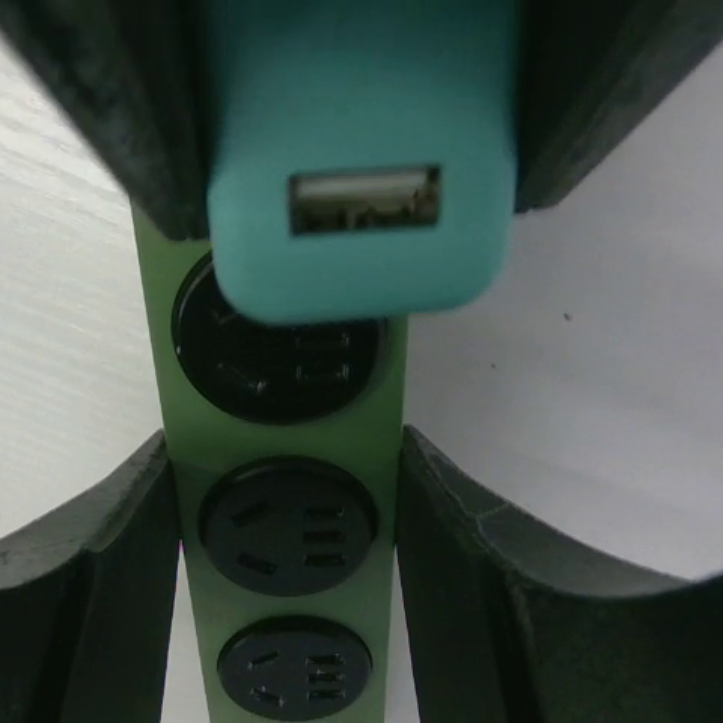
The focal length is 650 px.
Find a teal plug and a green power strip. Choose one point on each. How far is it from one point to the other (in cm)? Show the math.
Teal plug: at (362, 172), depth: about 5.1 cm
Green power strip: at (216, 443), depth: about 12.4 cm
Difference in the image plane: about 3.6 cm
Depth difference = 12.4 - 5.1 = 7.3 cm
Distance = sqrt(difference in the image plane^2 + depth difference^2) = sqrt(3.6^2 + 7.3^2) = 8.1 cm
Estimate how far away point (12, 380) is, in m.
0.168
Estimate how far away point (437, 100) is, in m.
0.048
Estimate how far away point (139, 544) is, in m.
0.096
